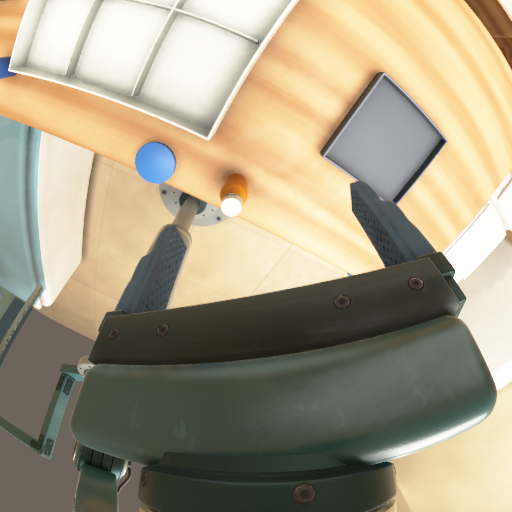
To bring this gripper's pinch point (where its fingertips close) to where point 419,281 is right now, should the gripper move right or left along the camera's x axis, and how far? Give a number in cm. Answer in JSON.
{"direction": "right", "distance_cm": 3.8}

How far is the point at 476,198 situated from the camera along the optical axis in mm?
274

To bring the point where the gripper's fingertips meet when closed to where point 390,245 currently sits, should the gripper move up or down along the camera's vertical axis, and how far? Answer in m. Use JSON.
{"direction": "down", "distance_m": 0.020}

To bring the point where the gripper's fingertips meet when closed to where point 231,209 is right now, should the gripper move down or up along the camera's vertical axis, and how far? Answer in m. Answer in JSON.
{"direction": "up", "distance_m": 0.021}

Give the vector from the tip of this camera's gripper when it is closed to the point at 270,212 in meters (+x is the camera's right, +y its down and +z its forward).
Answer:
(0.014, -0.030, 0.156)

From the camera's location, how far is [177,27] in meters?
0.165

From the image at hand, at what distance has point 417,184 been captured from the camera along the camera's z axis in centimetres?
27.2

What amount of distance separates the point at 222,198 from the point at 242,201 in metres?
0.021

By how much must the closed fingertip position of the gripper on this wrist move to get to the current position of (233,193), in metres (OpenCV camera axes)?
(-0.026, -0.037, 0.088)

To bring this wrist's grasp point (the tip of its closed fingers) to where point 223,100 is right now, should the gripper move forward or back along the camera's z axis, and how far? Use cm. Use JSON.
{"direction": "forward", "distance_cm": 6.9}

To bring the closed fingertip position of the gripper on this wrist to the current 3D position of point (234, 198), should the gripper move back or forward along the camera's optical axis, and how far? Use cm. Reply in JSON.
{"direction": "forward", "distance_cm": 8.1}

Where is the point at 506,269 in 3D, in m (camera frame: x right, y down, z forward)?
(1.374, 0.074, 0.864)

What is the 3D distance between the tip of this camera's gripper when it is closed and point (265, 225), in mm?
169

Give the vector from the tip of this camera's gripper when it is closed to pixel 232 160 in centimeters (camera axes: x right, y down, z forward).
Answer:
(-3.1, -8.3, 11.4)

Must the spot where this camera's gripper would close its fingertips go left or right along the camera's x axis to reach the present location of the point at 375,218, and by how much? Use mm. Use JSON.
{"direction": "right", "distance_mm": 51}

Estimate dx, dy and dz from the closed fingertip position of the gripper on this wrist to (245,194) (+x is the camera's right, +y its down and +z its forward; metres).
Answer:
(-0.015, -0.040, 0.103)

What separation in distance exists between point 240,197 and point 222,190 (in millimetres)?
24

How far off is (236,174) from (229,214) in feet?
0.190

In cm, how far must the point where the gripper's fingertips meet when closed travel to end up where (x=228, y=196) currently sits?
9.5

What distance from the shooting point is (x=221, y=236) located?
1269 mm
